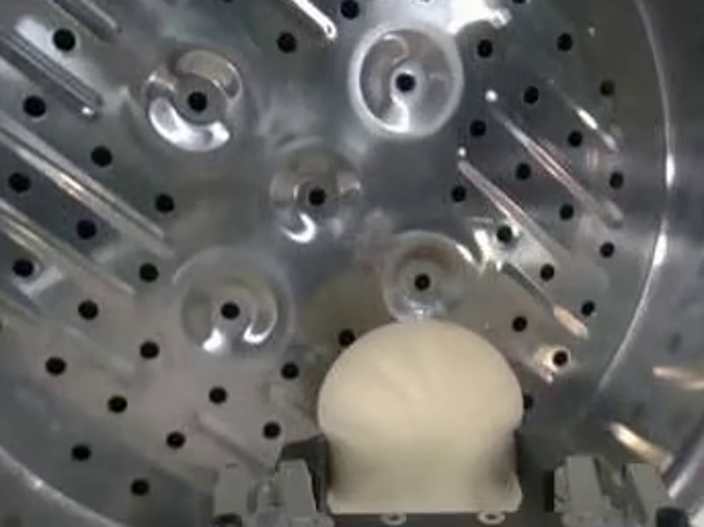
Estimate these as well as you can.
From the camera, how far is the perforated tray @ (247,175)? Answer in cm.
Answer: The depth is 24.0 cm.
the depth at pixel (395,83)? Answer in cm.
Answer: Close to 24.1 cm.
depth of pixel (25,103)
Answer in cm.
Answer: Maybe 22.5 cm.
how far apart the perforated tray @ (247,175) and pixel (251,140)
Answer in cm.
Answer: 1.2 cm
